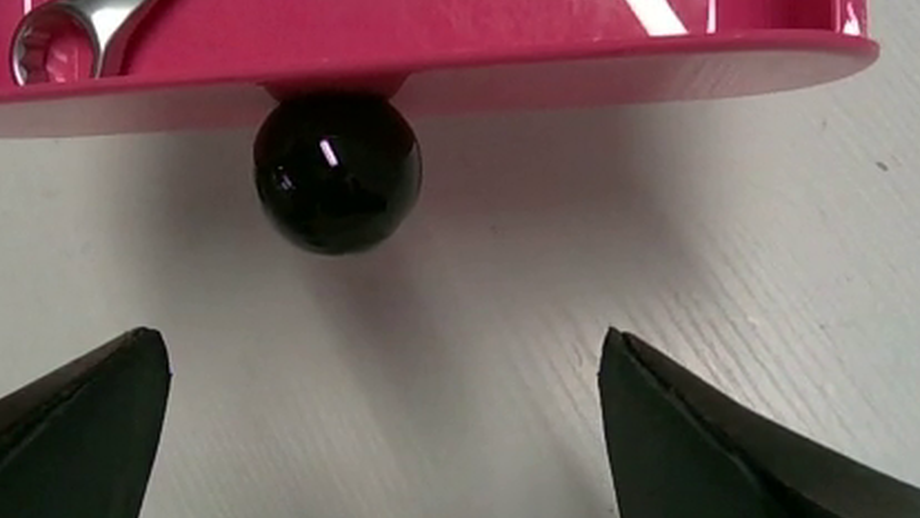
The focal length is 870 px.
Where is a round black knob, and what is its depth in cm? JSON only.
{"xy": [336, 154], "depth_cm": 14.5}
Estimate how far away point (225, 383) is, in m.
0.272
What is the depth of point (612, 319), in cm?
25.4
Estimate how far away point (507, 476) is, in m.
0.250
